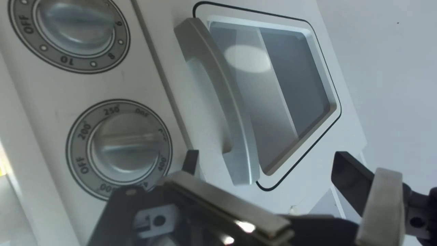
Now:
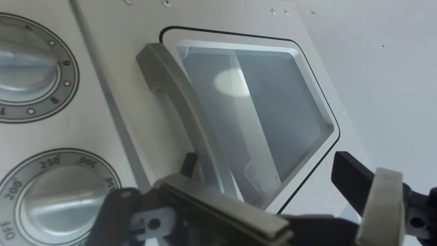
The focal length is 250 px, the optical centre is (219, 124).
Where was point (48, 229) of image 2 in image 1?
[115, 166]
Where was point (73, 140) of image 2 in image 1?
[129, 93]
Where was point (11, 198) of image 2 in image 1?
[83, 138]
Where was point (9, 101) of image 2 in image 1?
[76, 54]
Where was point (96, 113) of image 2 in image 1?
[145, 70]
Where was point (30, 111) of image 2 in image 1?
[93, 64]
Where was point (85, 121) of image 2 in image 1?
[137, 77]
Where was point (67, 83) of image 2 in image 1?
[120, 42]
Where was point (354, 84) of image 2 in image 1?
[365, 64]
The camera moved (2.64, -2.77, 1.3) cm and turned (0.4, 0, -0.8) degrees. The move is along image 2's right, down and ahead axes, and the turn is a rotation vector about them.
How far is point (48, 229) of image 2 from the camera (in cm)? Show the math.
In image 1: (115, 166)
Lens distortion: small
Without the rotation = (115, 166) rotated by (-0.4, 0, 0.8) degrees = (114, 166)
Disparity in x = 114 − 48 = 66 px
Pixels from centre = 114 − 219 = -105 px
Depth = (focal length × move right − pixels from centre × move ahead) ÷ disparity = (250 × 2.64 − (-105) × 1.3) ÷ 66 = (660 − (-136.5)) ÷ 66 = 796.5 ÷ 66 = 12.1 cm
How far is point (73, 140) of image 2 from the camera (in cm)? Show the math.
In image 1: (129, 93)
Lens distortion: small
Without the rotation = (129, 93) rotated by (-0.4, 0, 0.8) degrees = (130, 94)
Disparity in x = 130 − 73 = 57 px
Pixels from centre = 130 − 219 = -89 px
Depth = (focal length × move right − pixels from centre × move ahead) ÷ disparity = (250 × 2.64 − (-89) × 1.3) ÷ 57 = (660 − (-115.7)) ÷ 57 = 775.7 ÷ 57 = 13.6 cm
